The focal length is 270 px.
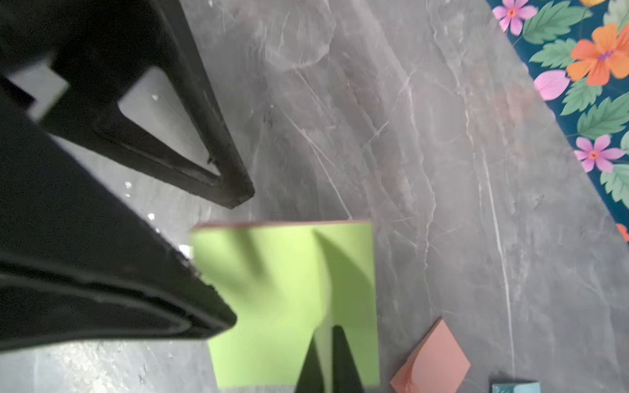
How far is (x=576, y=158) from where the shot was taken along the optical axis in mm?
404

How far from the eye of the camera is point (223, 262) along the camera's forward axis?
4.04 inches

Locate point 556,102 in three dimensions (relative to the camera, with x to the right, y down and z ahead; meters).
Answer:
(0.371, -0.135, 0.399)

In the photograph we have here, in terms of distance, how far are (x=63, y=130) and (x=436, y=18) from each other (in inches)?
16.66

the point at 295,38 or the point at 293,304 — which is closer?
the point at 293,304

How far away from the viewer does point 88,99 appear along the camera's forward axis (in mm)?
86

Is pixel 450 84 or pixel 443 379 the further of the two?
pixel 450 84

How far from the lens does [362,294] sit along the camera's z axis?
10.5cm

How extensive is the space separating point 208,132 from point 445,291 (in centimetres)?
27.4

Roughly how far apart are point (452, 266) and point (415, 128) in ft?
0.485

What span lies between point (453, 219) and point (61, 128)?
32.1 centimetres

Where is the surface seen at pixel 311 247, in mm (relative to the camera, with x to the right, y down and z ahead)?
(-1, 18, 102)

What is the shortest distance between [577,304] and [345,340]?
42.3 centimetres

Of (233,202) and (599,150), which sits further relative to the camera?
(599,150)

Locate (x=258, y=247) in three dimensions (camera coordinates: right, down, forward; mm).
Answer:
(-21, 18, 102)

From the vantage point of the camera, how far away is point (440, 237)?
28.8 cm

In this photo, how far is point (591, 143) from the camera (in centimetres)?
38.7

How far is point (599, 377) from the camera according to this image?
326mm

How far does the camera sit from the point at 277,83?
260mm

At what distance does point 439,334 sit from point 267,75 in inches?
11.30

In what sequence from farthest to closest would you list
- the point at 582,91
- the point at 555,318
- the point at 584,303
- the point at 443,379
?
the point at 582,91, the point at 584,303, the point at 555,318, the point at 443,379

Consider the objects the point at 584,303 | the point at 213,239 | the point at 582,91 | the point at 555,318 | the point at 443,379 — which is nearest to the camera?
the point at 213,239

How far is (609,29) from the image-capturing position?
1.072ft
